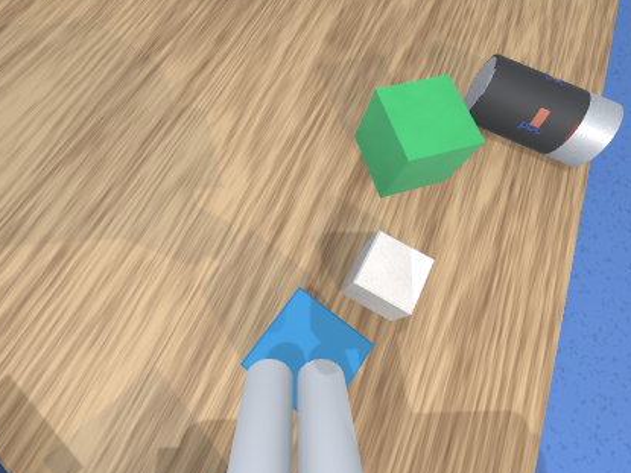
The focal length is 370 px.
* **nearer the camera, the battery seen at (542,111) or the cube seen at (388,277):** The cube
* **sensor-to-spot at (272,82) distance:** 0.190 meters
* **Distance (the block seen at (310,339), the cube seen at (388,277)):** 0.039 meters
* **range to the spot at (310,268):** 0.162 meters
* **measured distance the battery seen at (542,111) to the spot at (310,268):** 0.127 meters
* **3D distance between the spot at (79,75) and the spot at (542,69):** 0.254 meters
